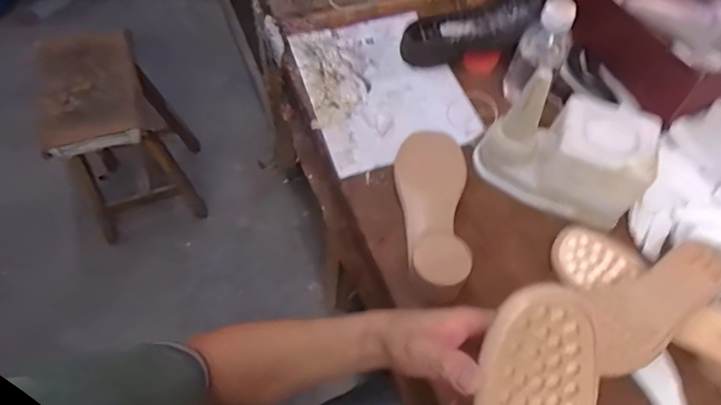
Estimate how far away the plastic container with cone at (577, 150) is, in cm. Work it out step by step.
Edge pixels: (496, 120), (650, 185)
Physical span ≈ 21.2 cm
Span in pixels = √((650 − 496)² + (185 − 120)²) = 167 px
Focal length ≈ 470 px
Distance from the camera = focal length × physical span ÷ span in pixels = 470 × 21.2 ÷ 167 = 59.7 cm
